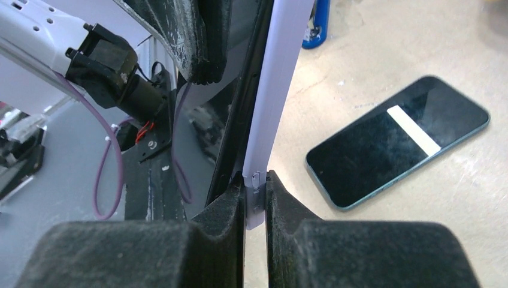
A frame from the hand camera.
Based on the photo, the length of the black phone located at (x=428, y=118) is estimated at 14 centimetres.
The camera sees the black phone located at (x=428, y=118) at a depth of 23 centimetres.
